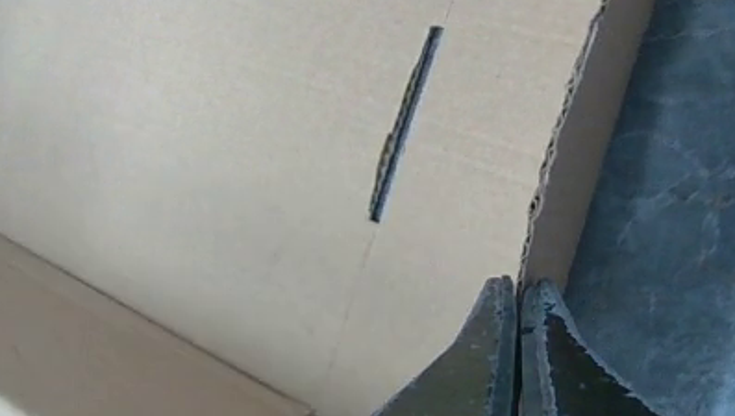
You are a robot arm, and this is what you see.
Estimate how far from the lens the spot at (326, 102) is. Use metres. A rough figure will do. 0.25
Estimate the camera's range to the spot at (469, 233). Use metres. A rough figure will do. 0.22
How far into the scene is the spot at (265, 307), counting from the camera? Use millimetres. 259
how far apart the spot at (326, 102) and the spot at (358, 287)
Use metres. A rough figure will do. 0.06
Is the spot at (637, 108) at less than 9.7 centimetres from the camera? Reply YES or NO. NO
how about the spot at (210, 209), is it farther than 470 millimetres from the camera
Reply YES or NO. NO
